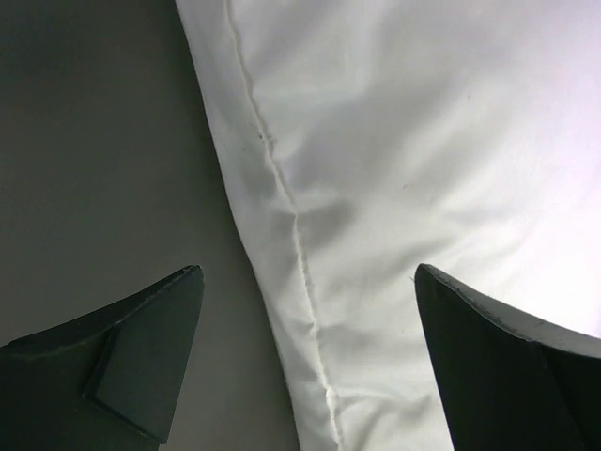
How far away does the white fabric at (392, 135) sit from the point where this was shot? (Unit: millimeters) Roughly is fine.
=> 197 mm.
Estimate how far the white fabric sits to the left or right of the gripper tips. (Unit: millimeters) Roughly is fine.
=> Right: 45 mm.
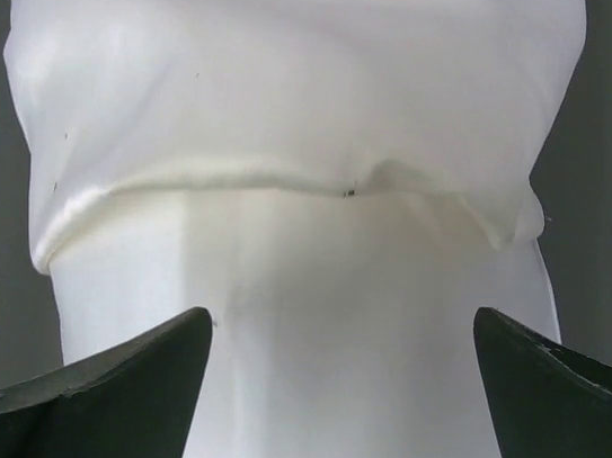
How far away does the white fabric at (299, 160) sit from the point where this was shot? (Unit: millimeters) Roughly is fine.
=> 177 mm.
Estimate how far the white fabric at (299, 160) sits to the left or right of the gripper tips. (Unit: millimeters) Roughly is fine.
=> Left: 17 mm.
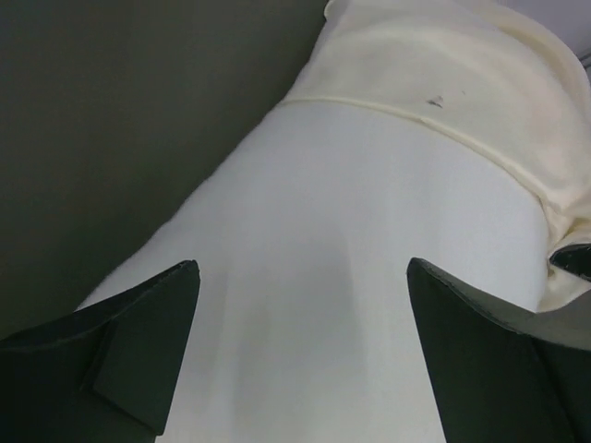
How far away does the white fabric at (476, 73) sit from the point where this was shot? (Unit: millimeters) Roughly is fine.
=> 316 mm.
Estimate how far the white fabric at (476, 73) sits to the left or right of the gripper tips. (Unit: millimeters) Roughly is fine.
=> Right: 153 mm.
